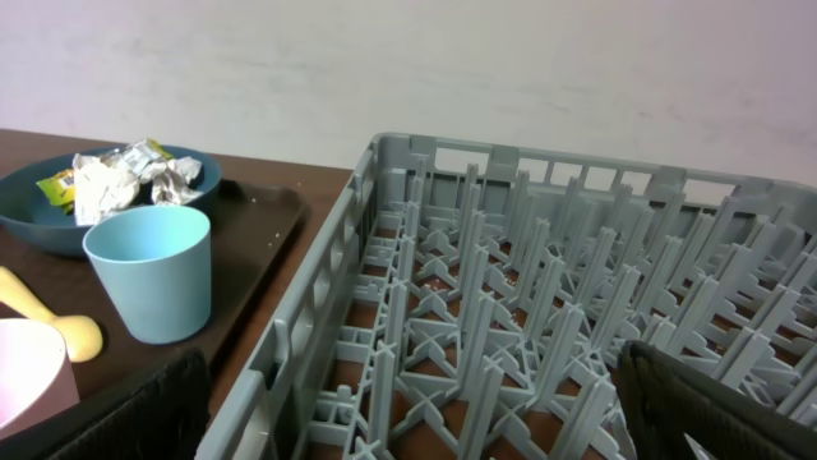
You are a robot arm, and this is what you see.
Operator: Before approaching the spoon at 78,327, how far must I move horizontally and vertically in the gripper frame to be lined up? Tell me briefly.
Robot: You'd move 0.240m to the left and 0.120m down.
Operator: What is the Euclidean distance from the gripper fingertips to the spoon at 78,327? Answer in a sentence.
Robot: The gap between the jaw tips and the spoon at 78,327 is about 0.317m.
